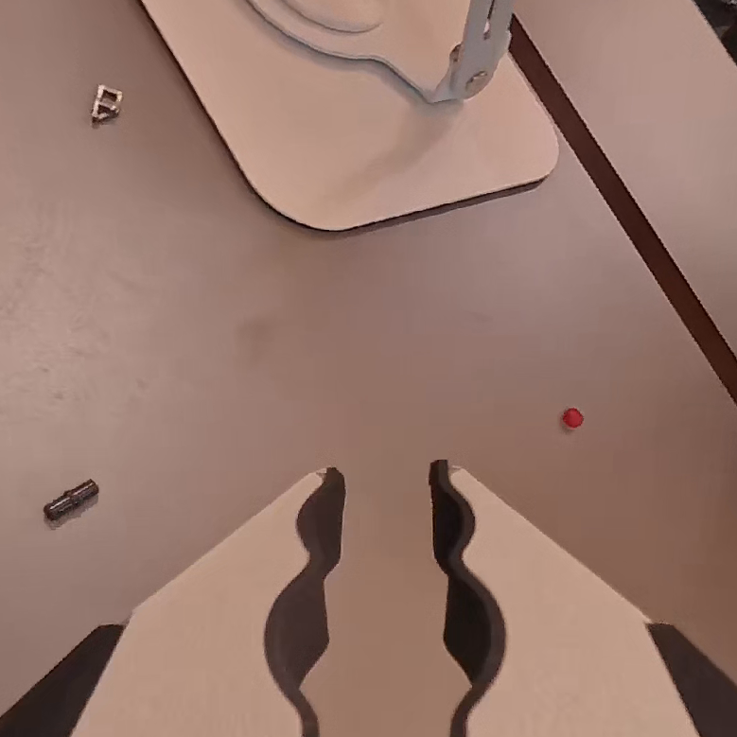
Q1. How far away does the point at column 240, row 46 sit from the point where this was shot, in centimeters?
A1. 34.5

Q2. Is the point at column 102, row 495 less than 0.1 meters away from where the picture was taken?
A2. No.

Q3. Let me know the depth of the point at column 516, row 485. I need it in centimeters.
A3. 29.1

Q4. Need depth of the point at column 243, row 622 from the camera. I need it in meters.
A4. 0.089

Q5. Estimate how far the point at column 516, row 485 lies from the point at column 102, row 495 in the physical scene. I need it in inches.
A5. 5.9

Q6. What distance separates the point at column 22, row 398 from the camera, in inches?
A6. 9.3

